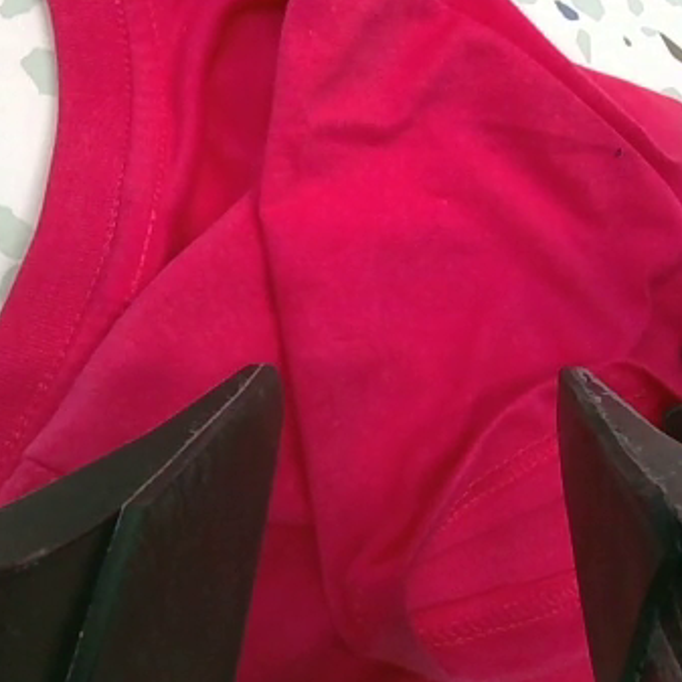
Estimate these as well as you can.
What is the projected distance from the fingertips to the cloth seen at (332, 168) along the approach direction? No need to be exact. Roughly 8 centimetres.
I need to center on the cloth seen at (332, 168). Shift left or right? Should be left.
